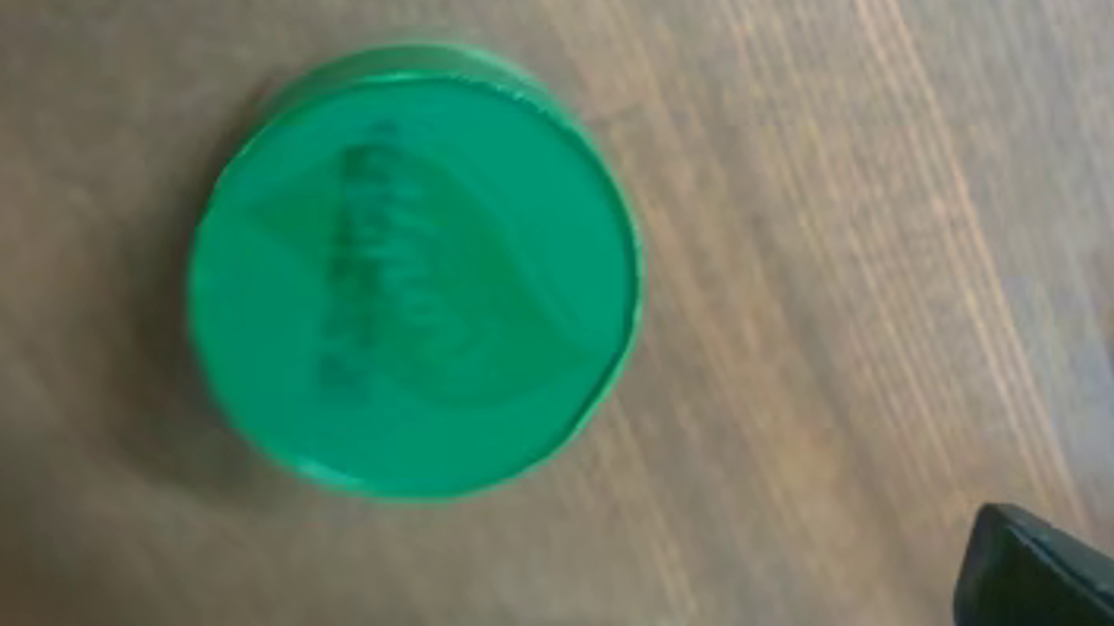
The range from the camera to the green lid at [416, 272] is 5.8 inches.
From the image, the width of the green lid at [416, 272] is estimated at 2.5 inches.
